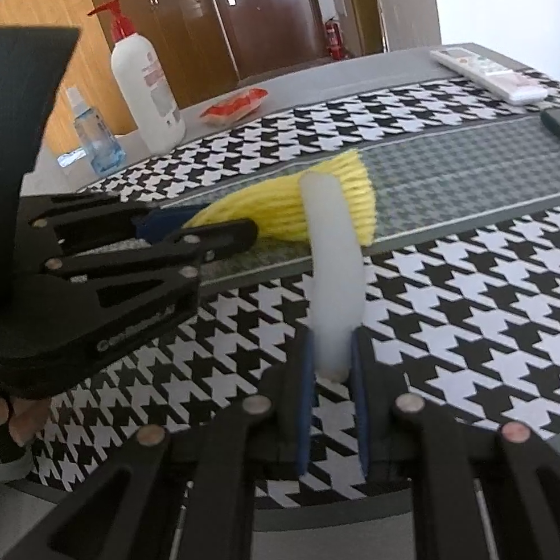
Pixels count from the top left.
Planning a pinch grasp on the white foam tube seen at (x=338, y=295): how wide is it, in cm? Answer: 2.1 cm.
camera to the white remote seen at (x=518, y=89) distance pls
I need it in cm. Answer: 27.0 cm.
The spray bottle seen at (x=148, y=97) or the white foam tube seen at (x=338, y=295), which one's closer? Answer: The white foam tube.
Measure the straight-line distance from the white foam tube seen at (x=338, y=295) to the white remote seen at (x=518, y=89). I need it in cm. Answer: 27.6 cm.
